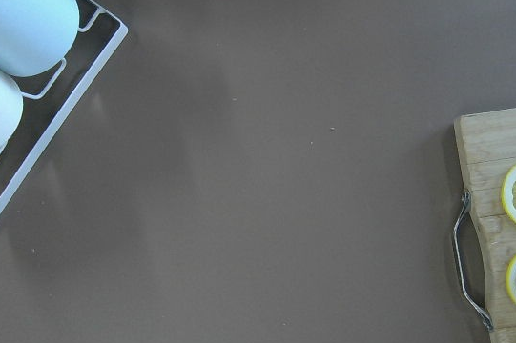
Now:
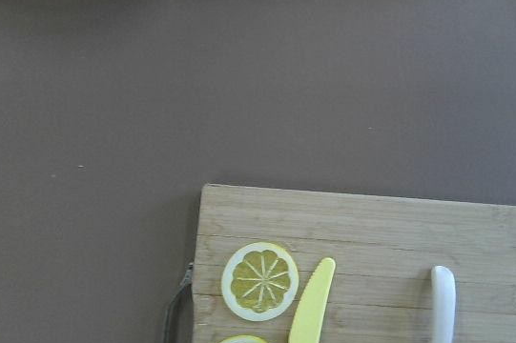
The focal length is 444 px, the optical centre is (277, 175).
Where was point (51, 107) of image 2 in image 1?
[291, 81]
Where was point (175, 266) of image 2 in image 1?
[445, 198]
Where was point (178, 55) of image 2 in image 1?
[393, 4]
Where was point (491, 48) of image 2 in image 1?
out of view
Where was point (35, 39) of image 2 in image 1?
[258, 23]
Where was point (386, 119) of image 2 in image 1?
out of view
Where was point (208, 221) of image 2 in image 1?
[473, 150]
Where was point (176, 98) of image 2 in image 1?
[403, 45]
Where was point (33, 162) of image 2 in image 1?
[291, 134]
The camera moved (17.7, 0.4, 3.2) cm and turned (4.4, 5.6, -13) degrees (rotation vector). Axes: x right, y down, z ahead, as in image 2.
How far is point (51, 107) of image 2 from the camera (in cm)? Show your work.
Match in image 1: (291, 81)
Lens distortion: small
Without the rotation = (291, 81) rotated by (-4.4, -5.6, 13) degrees = (265, 116)
Disparity in x = 265 − 51 = 214 px
Pixels from centre = 265 − 277 = -12 px
Depth = (focal length × move right − pixels from centre × move ahead) / disparity = (444 × 17.7 − (-12) × 3.2) / 214 = (7858.8 − (-38.4)) / 214 = 7897.2 / 214 = 36.9 cm
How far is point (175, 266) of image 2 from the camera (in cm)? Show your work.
Match in image 1: (445, 198)
Lens distortion: small
Without the rotation = (445, 198) rotated by (-4.4, -5.6, 13) degrees = (386, 263)
Disparity in x = 386 − 175 = 211 px
Pixels from centre = 386 − 277 = 109 px
Depth = (focal length × move right − pixels from centre × move ahead) / disparity = (444 × 17.7 − 109 × 3.2) / 211 = (7858.8 − 348.8) / 211 = 7510 / 211 = 35.6 cm
